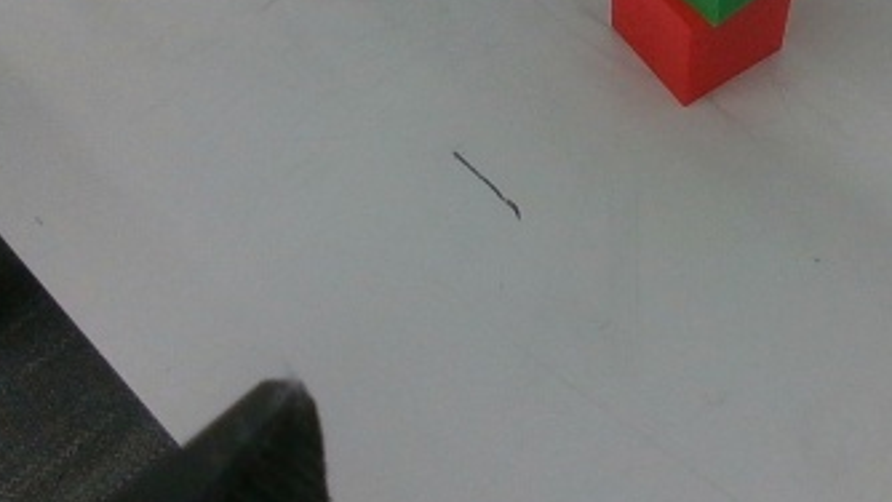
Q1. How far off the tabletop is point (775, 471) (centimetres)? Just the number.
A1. 0.0

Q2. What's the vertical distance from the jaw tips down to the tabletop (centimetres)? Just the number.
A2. 28.9

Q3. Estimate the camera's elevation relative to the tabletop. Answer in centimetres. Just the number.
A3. 40.7

